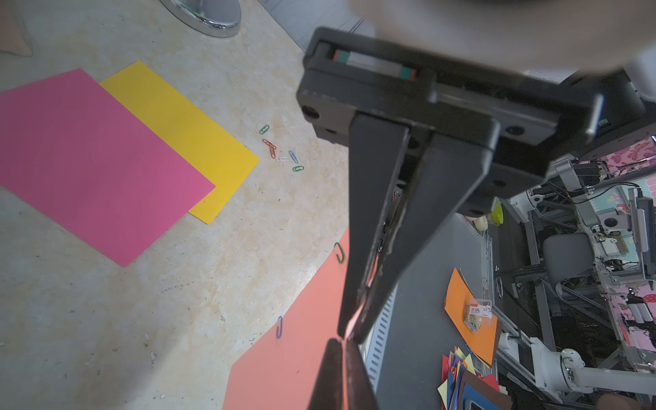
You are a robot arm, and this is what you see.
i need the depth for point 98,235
Around 26.0 cm.
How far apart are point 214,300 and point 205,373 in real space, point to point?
I'd say 7.9 cm.
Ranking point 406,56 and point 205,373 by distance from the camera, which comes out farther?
The farther one is point 205,373.
